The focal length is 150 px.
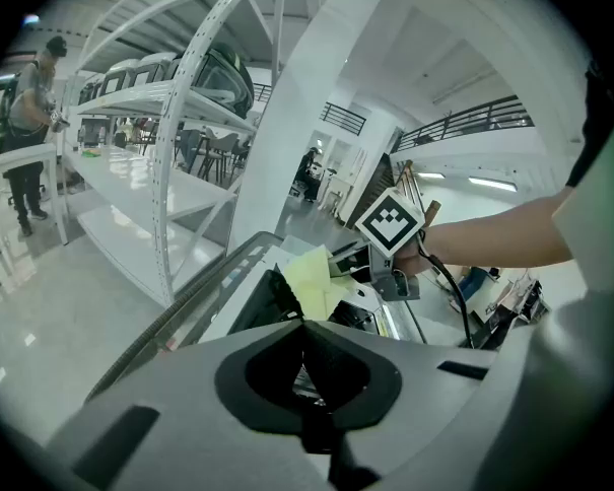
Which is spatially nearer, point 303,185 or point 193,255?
point 193,255

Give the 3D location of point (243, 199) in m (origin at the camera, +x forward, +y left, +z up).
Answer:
(0.751, 0.337, 0.246)

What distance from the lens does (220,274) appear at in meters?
0.30

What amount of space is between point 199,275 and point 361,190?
2.65 m

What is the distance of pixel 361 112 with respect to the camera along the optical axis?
439.4 centimetres

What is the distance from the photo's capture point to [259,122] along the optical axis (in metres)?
0.59

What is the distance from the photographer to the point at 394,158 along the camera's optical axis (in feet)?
15.14

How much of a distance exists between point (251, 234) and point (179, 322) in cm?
72.1

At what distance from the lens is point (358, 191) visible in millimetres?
2607

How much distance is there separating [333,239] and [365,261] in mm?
2152

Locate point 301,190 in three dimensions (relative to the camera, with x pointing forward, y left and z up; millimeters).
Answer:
(3498, 115, 1315)

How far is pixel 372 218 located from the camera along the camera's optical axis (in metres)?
0.19

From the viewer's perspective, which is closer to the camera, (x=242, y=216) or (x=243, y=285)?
(x=243, y=285)

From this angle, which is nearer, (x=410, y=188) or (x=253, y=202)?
(x=253, y=202)

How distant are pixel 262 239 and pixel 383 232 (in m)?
0.39

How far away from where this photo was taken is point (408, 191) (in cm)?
346.7

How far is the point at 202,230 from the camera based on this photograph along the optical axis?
2.057ft

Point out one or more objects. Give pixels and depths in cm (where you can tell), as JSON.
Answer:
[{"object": "stove", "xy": [264, 297], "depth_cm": 19.9}, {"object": "cloth", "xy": [317, 281]}]
